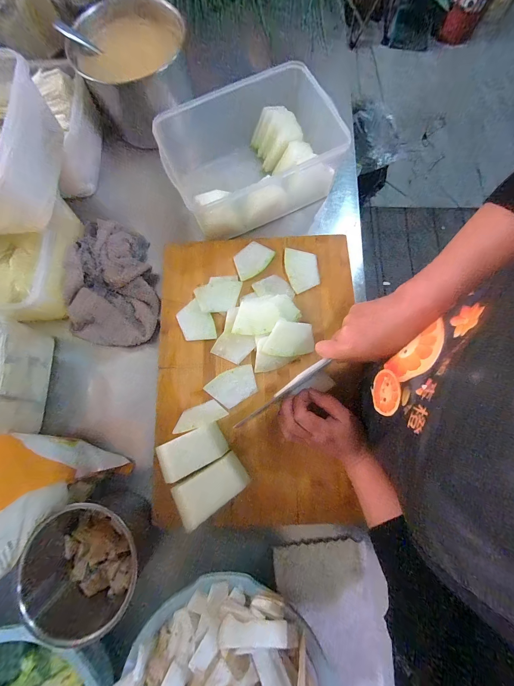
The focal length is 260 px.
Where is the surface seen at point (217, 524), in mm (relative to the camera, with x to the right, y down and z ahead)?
(-54, 248, 361)

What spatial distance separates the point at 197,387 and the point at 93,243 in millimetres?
309

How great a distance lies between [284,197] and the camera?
452 millimetres

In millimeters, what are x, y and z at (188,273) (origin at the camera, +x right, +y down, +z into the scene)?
(-114, -115, 440)

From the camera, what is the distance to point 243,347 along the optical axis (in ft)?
1.349

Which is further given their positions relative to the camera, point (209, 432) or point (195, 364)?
point (195, 364)

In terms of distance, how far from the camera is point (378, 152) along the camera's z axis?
0.956 m

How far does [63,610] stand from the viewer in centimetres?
31.6

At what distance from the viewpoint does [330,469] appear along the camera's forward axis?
1.211ft

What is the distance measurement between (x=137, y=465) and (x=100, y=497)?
0.185ft

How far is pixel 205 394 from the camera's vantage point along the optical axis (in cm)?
40.0

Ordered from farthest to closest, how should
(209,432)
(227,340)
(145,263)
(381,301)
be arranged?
(145,263), (227,340), (209,432), (381,301)

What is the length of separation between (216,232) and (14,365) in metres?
0.354

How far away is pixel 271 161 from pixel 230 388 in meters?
0.418

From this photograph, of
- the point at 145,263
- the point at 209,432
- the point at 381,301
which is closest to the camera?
the point at 381,301

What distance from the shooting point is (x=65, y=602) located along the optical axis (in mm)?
323

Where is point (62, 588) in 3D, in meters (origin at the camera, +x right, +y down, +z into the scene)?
(-0.244, 0.308, 0.332)

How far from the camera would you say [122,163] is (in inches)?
20.43

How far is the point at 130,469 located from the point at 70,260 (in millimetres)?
337

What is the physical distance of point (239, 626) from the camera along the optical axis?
261 mm

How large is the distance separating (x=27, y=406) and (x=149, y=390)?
16.2 cm

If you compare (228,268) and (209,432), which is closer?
(209,432)

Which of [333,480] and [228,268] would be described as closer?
[333,480]
